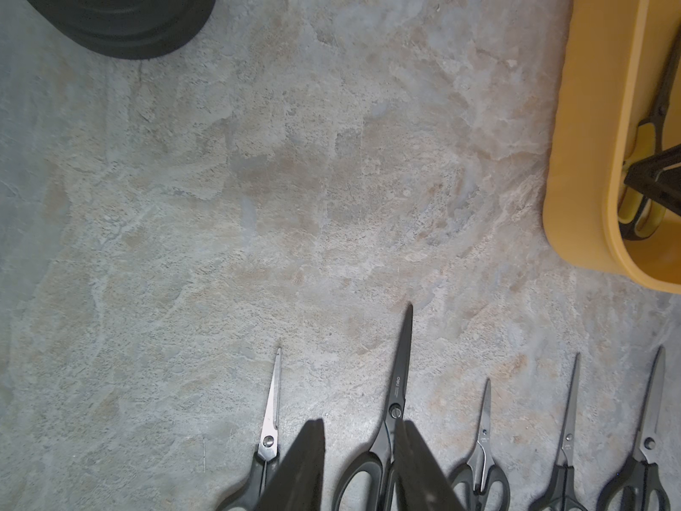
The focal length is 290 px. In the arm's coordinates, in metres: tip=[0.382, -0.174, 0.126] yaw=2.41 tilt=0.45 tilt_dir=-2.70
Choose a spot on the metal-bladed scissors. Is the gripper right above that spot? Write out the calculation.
Metal-bladed scissors: pixel (246, 495)
Going straight down, the gripper lands at: (336, 327)
Error right in the picture ≈ -0.064 m
Error up in the picture ≈ -0.106 m
Picture right, in the arm's axes = (cos(yaw), sin(yaw)) = (cos(2.41), sin(2.41)) = (-0.744, 0.668)
Picture up, in the arm's axes = (-sin(yaw), cos(yaw)) = (-0.668, -0.744)
Move = error right · picture right + error up · picture up = -0.064 · (-0.744, 0.668) + (-0.106) · (-0.668, -0.744) = (0.118, 0.036) m
New position = tip + move = (0.382, -0.174) + (0.118, 0.036) = (0.500, -0.138) m
Distance to move = √(0.118² + 0.036²) = 0.123 m
Lined up (within 0.02 m)? 0.123 ≥ 0.02, so no
